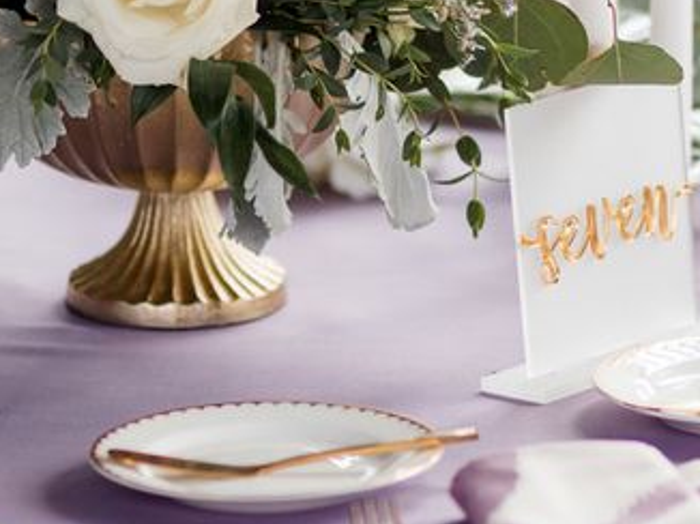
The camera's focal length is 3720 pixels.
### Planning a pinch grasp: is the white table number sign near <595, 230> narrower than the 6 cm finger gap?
no

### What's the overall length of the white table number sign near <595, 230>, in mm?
150 mm or so.

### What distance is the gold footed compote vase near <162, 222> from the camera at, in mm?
Depth: 1847 mm.

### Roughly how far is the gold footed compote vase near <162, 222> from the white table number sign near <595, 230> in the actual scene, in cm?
Straight line: 22 cm.

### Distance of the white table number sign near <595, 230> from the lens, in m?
Close to 1.78 m.

